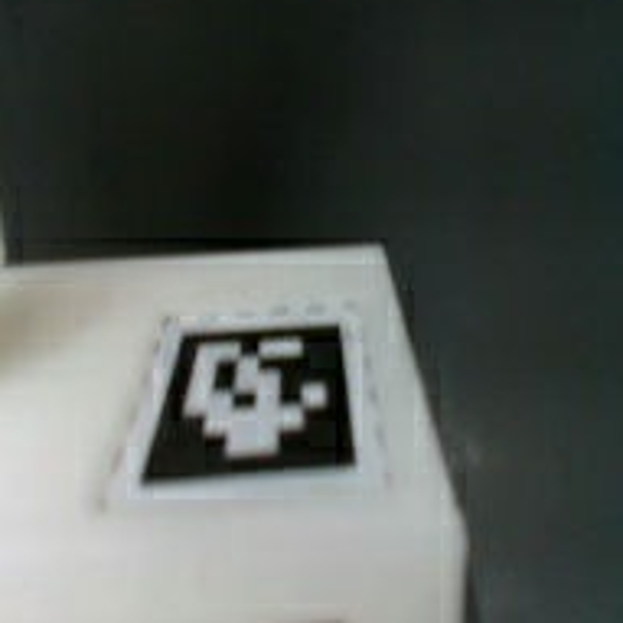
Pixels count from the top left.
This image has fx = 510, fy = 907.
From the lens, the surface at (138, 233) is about 0.128 m away.
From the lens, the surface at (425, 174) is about 0.128 m away.
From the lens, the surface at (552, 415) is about 0.143 m away.
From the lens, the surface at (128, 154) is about 0.124 m away.
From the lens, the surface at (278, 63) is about 0.121 m away.
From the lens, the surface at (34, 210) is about 0.126 m away.
